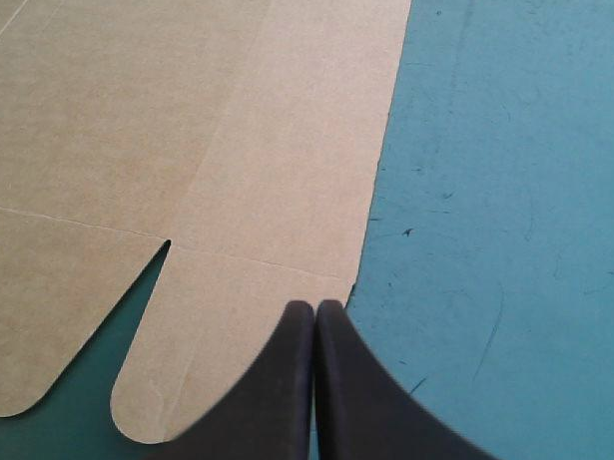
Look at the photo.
Between the surface at (x=424, y=229) and the surface at (x=596, y=69), the more distant from the lens is the surface at (x=596, y=69).
From where the picture was taken, the surface at (x=111, y=415) is about 23 cm away.
Along the camera's viewing axis, the surface at (x=123, y=269) is 26 cm out.
The 3D distance between the surface at (x=596, y=69) and the surface at (x=119, y=291) comes to 32 cm.
